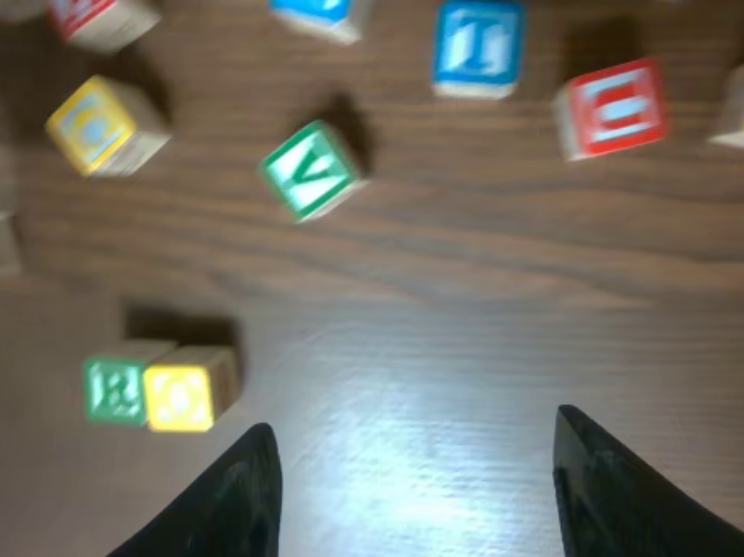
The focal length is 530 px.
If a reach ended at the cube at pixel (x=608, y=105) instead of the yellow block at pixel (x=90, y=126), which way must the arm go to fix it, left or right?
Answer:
Left.
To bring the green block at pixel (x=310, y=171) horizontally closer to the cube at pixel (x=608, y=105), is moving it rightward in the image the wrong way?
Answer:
No.
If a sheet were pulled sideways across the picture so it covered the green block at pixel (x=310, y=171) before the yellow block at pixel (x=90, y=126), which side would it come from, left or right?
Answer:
Right.
